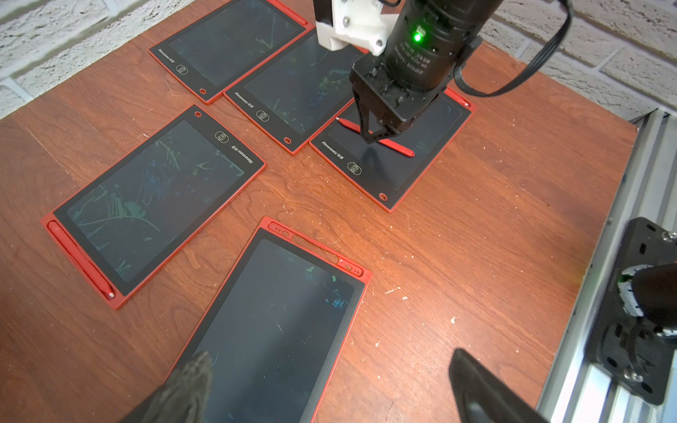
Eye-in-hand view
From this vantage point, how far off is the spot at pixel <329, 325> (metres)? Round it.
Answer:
0.25 m, roughly.
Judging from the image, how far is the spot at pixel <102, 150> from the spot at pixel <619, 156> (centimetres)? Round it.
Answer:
About 70 cm, straight-line.
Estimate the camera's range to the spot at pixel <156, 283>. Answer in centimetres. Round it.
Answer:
I'd estimate 25 cm.
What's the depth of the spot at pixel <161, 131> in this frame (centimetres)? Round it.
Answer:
Its depth is about 32 cm.
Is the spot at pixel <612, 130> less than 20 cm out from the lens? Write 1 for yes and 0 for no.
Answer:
0
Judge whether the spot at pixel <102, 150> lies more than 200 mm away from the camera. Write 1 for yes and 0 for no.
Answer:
1
